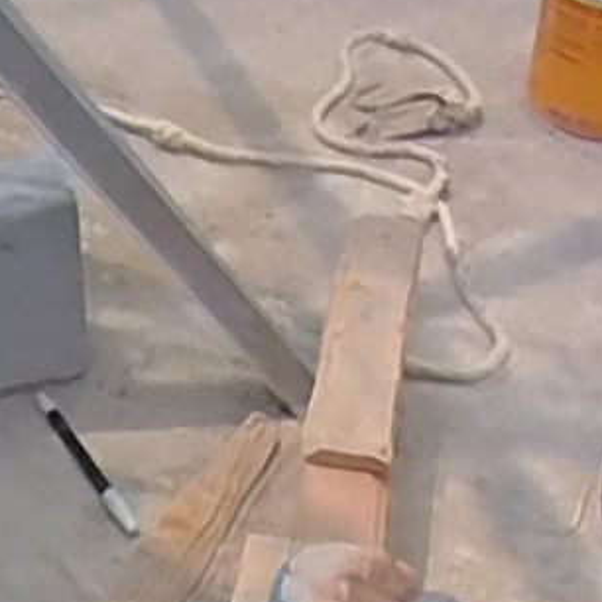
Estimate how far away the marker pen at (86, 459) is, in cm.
83.1
